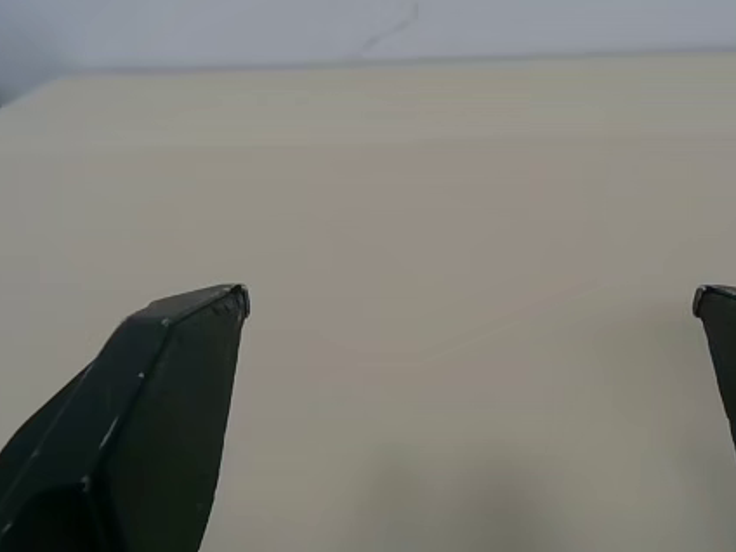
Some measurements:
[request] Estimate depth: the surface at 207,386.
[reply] Around 8.5 cm.
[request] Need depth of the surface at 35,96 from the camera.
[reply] It's 57.7 cm away.
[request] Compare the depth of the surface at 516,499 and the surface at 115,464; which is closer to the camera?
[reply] It looks like the surface at 115,464 is nearer.
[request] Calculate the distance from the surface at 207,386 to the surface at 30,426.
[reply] approx 2.3 cm
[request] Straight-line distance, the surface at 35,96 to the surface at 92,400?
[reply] I'd say 58.9 cm.
